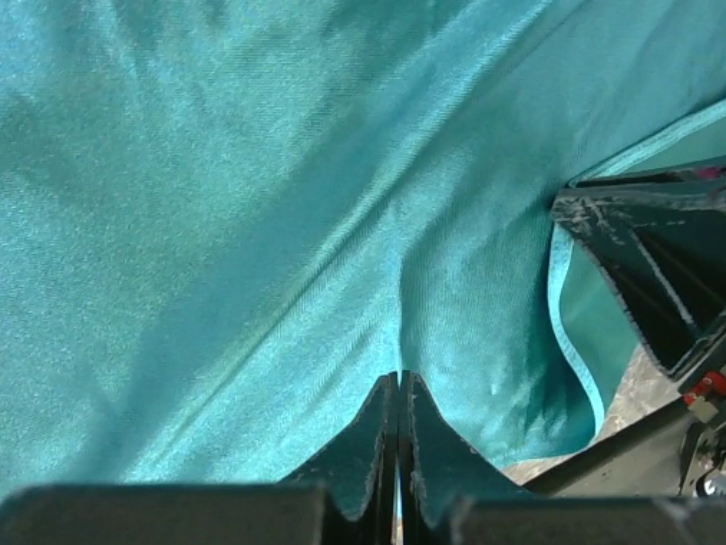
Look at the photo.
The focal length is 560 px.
<question>Is the fabric @ x=236, y=197 beyond where the jaws end up after a 9 centimeters advance along their pointing direction? Yes or no?</question>
<answer>No.</answer>
<question>By how much, and which way, is the fabric @ x=236, y=197 off to the side of the gripper? No need to be exact.</question>
<answer>5 centimeters to the left.</answer>
